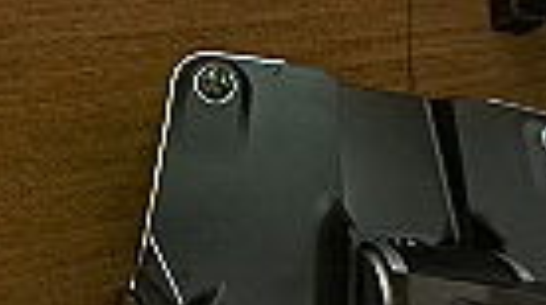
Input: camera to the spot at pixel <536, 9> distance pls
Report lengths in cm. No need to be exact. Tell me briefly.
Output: Seen from the camera, the spot at pixel <536, 9> lies at a depth of 87 cm.
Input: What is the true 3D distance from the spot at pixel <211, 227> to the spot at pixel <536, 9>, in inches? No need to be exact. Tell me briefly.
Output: distance from the spot at pixel <211, 227> to the spot at pixel <536, 9> is roughly 37 in
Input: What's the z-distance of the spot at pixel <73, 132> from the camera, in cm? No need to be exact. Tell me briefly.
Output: The spot at pixel <73, 132> sits 68 cm from the camera.
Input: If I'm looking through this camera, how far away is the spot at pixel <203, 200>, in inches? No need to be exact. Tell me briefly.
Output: The spot at pixel <203, 200> sits 16 in from the camera.
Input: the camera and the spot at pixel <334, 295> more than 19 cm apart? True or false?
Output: True
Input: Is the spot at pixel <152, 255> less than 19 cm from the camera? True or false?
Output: False
